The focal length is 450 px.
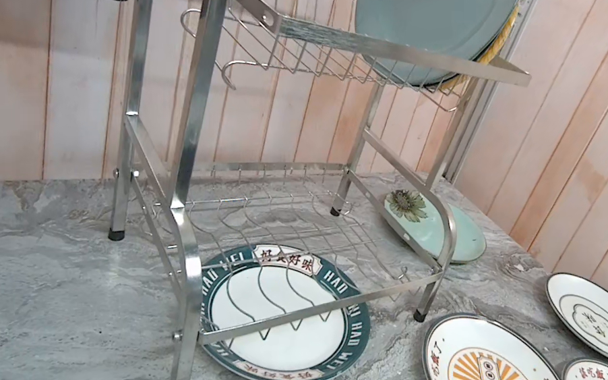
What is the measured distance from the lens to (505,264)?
765 mm

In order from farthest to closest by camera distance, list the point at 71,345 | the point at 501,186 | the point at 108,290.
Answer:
the point at 501,186 > the point at 108,290 > the point at 71,345

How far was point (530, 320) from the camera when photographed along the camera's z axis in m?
0.650

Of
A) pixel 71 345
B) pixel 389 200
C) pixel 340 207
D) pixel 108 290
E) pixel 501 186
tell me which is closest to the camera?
pixel 71 345

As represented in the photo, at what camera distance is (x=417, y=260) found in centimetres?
70.9

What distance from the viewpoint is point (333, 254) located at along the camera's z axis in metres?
0.673

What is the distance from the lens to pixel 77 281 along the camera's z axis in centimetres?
53.4

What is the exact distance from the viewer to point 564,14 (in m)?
0.816

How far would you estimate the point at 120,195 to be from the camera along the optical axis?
1.887 feet

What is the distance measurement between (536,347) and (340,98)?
0.511 meters

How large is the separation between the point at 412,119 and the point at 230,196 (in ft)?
1.394

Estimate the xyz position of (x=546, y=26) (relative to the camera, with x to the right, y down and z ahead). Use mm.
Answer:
(505, -321, 851)

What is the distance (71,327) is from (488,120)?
843mm

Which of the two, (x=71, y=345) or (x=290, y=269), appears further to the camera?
(x=290, y=269)

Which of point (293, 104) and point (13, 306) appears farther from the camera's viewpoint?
point (293, 104)

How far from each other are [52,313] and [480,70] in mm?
449

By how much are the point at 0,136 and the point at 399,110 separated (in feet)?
2.014

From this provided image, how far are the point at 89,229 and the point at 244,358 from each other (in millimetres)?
243

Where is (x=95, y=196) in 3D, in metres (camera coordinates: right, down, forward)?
(-0.247, 0.007, 0.653)

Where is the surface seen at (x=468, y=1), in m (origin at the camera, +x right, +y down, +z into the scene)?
(0.173, -0.186, 0.447)

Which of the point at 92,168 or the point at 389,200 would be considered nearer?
the point at 92,168

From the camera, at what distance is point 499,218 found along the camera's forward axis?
0.963 m

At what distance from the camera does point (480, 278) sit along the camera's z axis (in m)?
0.713
